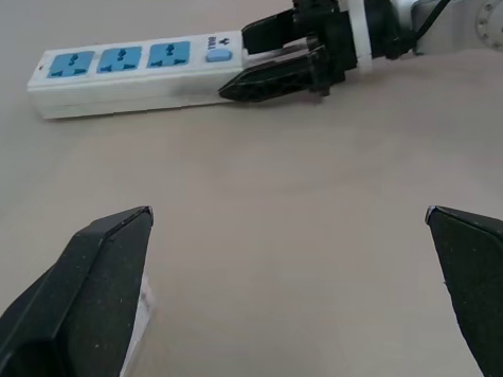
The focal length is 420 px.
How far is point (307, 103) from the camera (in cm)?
34.3
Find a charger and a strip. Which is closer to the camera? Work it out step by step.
Charger: at (144, 321), depth ~ 22.2 cm
Strip: at (122, 73), depth ~ 33.0 cm
Depths: 22.2 < 33.0
Closer: charger
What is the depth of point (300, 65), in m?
0.306
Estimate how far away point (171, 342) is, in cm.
21.4
